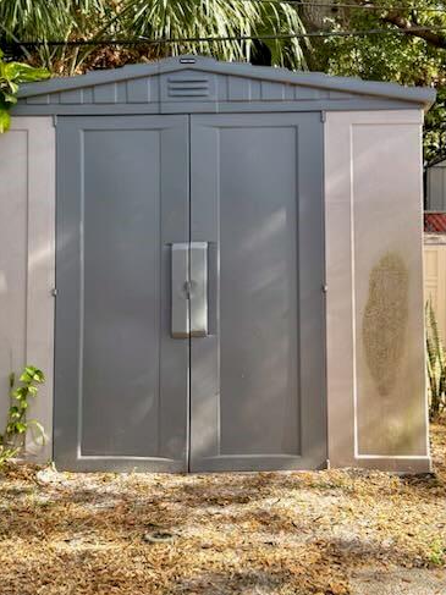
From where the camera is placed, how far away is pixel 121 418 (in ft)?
19.0

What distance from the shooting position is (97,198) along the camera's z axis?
580 centimetres

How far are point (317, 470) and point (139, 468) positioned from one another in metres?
1.02

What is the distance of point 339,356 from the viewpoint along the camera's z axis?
564 cm

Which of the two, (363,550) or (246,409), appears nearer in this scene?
(363,550)

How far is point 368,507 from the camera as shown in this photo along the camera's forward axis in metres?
5.19

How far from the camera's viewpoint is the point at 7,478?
5680 millimetres

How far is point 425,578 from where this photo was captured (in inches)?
169

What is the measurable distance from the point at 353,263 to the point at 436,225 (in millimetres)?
7125

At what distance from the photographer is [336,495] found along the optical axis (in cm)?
538

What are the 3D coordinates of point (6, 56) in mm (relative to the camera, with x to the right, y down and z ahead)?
(-2040, -2269, 9131)

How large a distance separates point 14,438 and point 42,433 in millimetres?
179

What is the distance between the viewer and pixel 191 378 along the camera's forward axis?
5.73 m

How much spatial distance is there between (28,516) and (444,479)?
2336 mm

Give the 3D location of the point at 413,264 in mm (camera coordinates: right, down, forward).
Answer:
(1103, -191, 5617)

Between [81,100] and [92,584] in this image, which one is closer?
[92,584]

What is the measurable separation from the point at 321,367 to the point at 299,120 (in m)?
1.44

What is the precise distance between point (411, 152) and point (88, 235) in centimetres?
195

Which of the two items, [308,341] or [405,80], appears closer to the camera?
[308,341]

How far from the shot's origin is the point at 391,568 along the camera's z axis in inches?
174

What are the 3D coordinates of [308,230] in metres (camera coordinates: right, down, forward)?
(0.50, -0.39, 5.66)

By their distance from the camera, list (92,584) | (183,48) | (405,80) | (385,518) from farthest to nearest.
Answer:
1. (405,80)
2. (183,48)
3. (385,518)
4. (92,584)

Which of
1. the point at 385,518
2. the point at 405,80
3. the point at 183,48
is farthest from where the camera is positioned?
the point at 405,80
